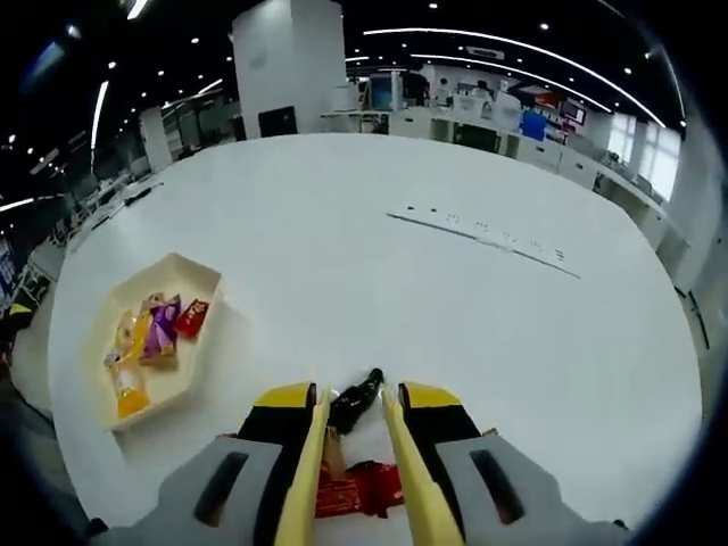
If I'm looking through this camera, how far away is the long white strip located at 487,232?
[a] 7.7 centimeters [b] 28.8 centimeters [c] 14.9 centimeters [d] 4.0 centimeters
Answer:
[b]
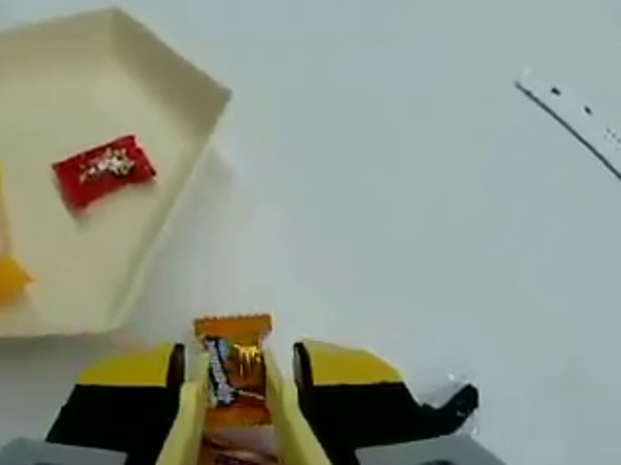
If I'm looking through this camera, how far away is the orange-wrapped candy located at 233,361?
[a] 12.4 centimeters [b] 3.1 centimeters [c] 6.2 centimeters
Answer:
[a]
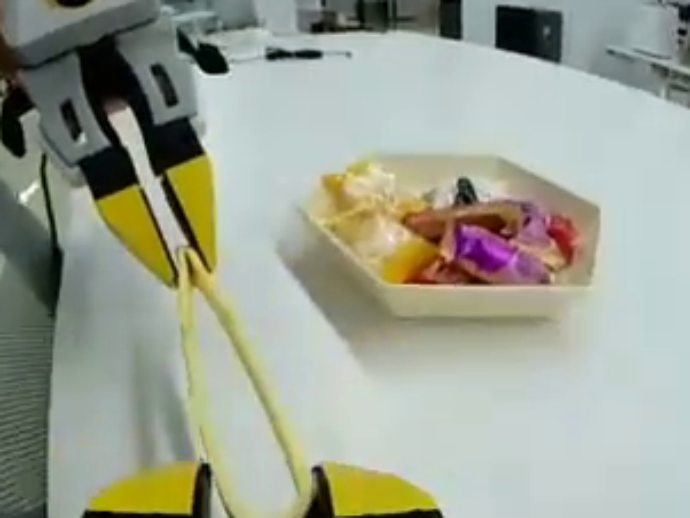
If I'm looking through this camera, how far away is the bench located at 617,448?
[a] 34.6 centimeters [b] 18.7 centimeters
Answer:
[b]
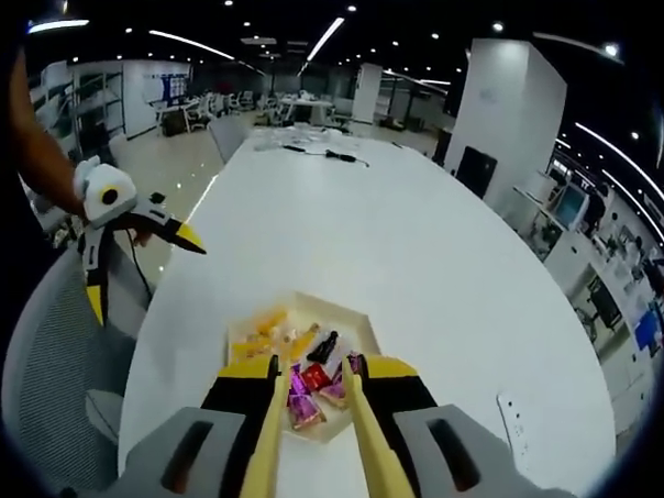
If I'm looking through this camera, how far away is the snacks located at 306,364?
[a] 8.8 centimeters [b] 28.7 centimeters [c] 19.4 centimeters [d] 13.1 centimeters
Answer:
[b]
